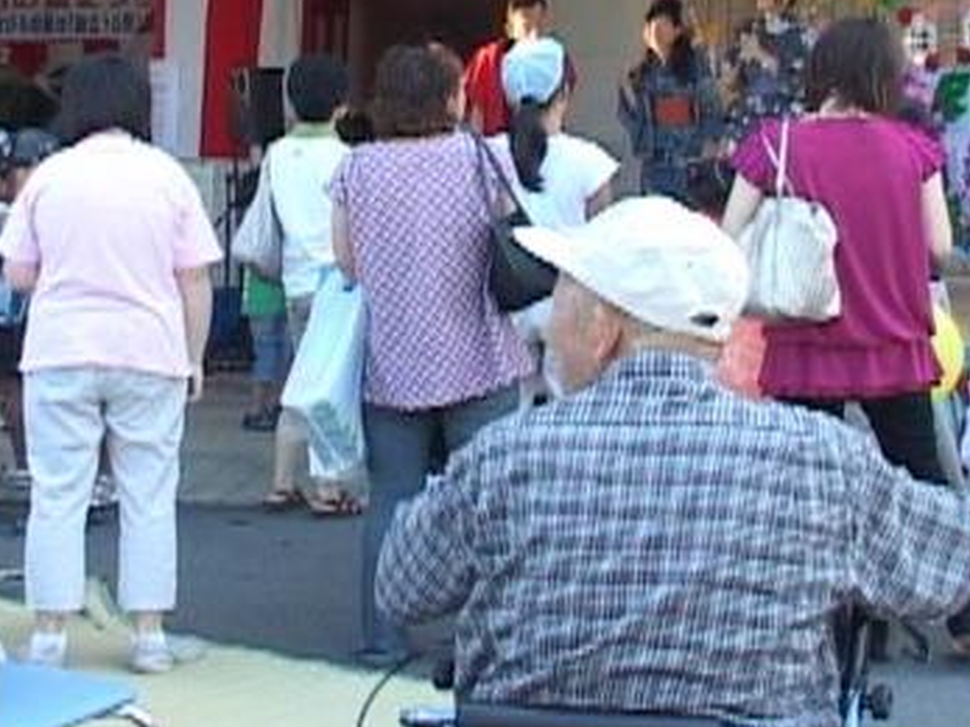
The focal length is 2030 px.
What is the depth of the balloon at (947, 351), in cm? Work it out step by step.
Endpoints: (941, 307), (945, 397)
Actual size ≈ 23.6 cm
Apparent size = √((945 - 941)² + (397 - 307)²) = 90 px
Depth = focal length · actual size / apparent size = 2030 · 23.6 / 90 = 532.3 cm
